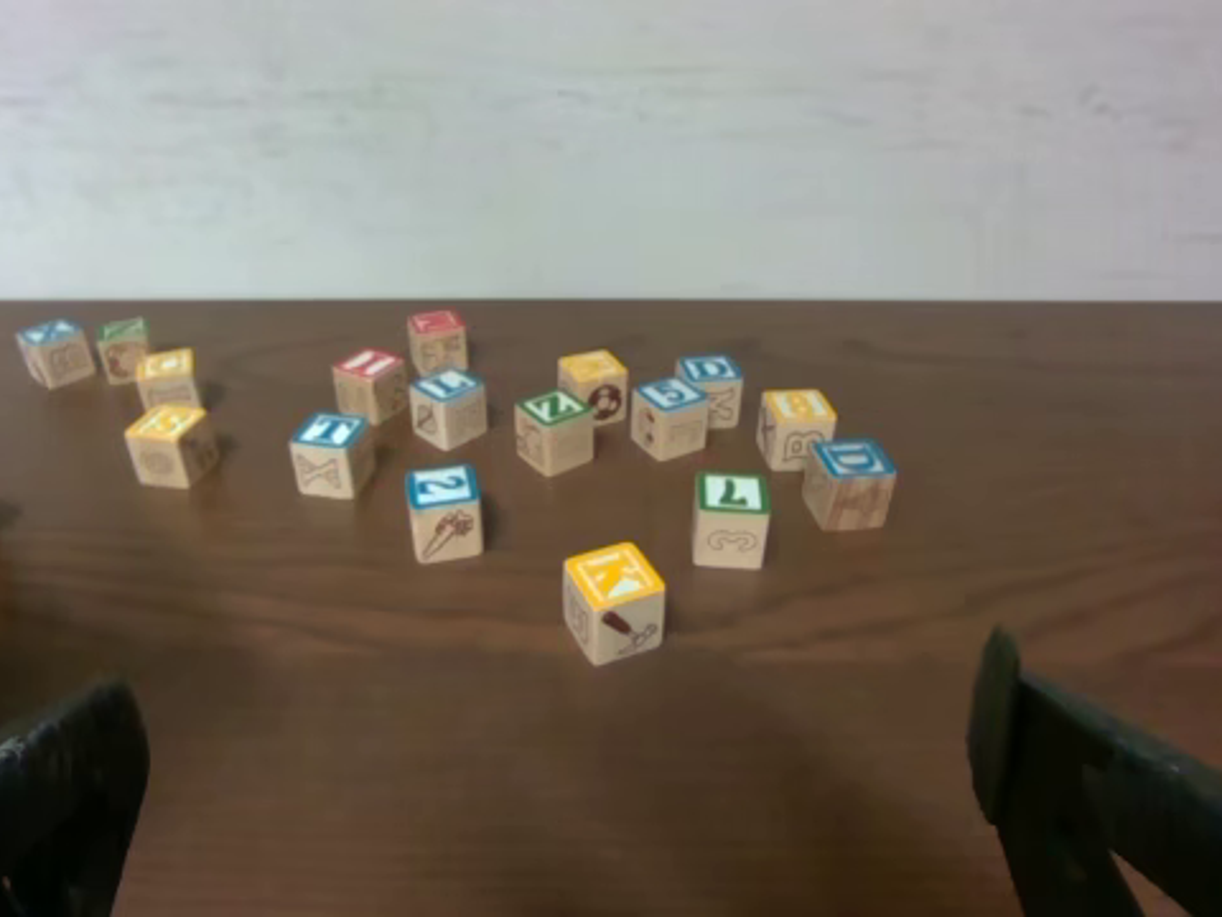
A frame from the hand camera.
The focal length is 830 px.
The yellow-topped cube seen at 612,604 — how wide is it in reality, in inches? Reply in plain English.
The yellow-topped cube seen at 612,604 is roughly 1.7 inches across.
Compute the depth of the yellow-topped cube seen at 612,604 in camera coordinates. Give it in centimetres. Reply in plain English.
Measured from the camera, the yellow-topped cube seen at 612,604 is 30.1 centimetres away.
